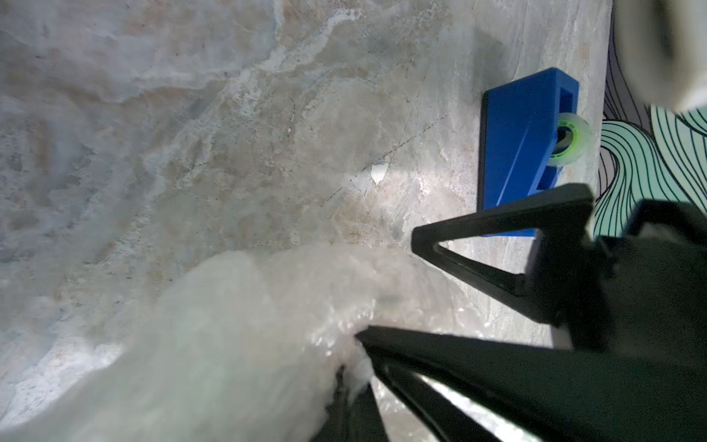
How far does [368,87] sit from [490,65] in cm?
18.0

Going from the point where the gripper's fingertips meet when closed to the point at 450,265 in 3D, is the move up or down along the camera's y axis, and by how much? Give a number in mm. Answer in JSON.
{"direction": "up", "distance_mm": 28}

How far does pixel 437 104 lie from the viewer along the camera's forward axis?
242 millimetres

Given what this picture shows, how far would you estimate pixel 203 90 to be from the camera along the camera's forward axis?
0.144 meters

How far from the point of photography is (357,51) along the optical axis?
0.192 metres

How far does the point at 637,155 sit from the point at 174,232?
788 millimetres

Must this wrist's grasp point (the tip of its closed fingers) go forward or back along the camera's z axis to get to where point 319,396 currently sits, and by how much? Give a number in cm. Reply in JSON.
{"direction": "forward", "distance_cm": 2.3}

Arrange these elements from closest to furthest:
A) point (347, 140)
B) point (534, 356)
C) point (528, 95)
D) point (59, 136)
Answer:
point (534, 356) → point (59, 136) → point (347, 140) → point (528, 95)

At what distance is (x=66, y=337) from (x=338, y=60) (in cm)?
22.0

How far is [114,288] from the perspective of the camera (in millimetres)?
128

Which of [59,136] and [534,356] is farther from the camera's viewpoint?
[59,136]

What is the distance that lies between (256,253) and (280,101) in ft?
0.316

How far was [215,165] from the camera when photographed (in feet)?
0.490

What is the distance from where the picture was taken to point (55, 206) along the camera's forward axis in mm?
116

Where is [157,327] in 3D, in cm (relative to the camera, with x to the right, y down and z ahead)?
(-10.6, 5.3, 13.7)

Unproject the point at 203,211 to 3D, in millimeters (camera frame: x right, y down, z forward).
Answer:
(-86, -7, 147)

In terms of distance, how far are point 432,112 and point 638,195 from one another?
1.922 feet

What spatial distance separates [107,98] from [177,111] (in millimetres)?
29

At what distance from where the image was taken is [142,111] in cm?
13.0

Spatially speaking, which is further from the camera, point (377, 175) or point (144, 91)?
point (377, 175)

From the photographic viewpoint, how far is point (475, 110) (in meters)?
0.274

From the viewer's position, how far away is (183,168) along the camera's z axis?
0.141 meters

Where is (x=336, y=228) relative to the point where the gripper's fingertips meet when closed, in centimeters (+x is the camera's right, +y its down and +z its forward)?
(-1.0, -4.8, 9.9)

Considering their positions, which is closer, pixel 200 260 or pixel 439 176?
pixel 200 260

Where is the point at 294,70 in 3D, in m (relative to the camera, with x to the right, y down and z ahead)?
(-0.037, -0.099, 0.169)

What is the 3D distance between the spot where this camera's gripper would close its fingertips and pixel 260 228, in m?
0.103

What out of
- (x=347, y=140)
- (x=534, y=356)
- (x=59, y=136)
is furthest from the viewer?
(x=347, y=140)
